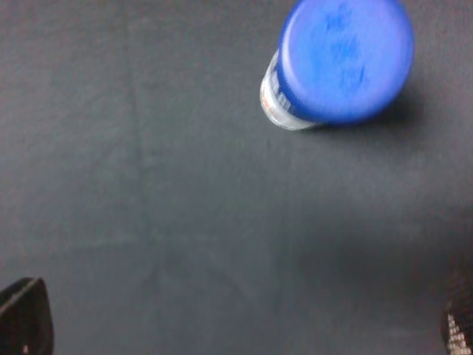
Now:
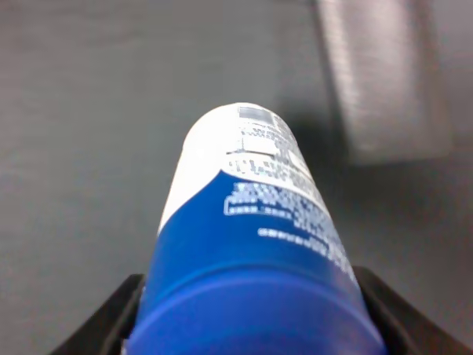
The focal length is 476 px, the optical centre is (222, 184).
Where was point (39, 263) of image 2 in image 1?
[184, 182]
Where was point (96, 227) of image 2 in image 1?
[241, 154]
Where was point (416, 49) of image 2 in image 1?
out of view
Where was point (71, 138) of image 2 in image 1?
[230, 65]
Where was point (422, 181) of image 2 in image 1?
out of view
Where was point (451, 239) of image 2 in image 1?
out of view
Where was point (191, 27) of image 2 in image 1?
out of view
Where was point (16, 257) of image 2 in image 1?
[164, 173]
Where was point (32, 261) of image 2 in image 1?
[178, 179]
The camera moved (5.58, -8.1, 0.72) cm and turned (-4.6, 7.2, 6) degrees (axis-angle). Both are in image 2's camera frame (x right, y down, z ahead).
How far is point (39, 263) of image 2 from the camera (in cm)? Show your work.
Match in image 1: (184, 182)
Lens distortion: small
With the camera's turn undone = (184, 182) rotated by (4.6, -7.2, -6) degrees = (121, 151)
Parallax in y = 151 - 263 = -112 px
Pixels from centre = 151 - 184 = -33 px
Depth = (focal length · move down - pixels from centre · move ahead) / parallax = (476 · (-8.1) - (-33) · 0.72) / (-112) = (-3855.6 - (-23.76)) / (-112) = -3831.84 / (-112) = 34.2 cm
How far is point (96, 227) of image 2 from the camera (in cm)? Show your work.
Match in image 1: (241, 154)
Lens distortion: small
With the camera's turn undone = (241, 154) rotated by (4.6, -7.2, -6) degrees = (176, 117)
Parallax in y = 117 - 227 = -110 px
Pixels from centre = 117 - 184 = -67 px
Depth = (focal length · move down - pixels from centre · move ahead) / parallax = (476 · (-8.1) - (-67) · 0.72) / (-110) = (-3855.6 - (-48.24)) / (-110) = -3807.36 / (-110) = 34.6 cm
